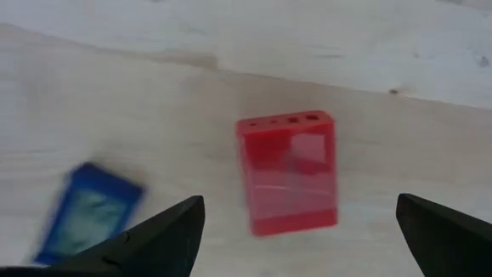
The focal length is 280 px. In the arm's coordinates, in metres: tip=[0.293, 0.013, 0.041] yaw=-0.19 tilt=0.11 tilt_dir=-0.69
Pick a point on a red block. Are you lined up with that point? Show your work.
Red block: pixel (289, 173)
Spot straight below the gripper: (292, 181)
Offset right in the picture ≈ -0.001 m
Offset up in the picture ≈ 0.004 m
Picture right, in the arm's axes = (cos(yaw), sin(yaw)) = (cos(-0.19), sin(-0.19)) = (0.982, -0.189)
Picture up, in the arm's axes = (-sin(yaw), cos(yaw)) = (0.189, 0.982)
Move = offset right × picture right + offset up × picture up = -0.001 × (0.982, -0.189) + 0.004 × (0.189, 0.982) = (0.000, 0.004) m
Goal = tip + move = (0.293, 0.013) + (0.000, 0.004) = (0.293, 0.017) m
Length of the move = √(0.000² + 0.004²) = 0.004 m
Lined up (within 0.02 m)? 0.004 < 0.02, so yes
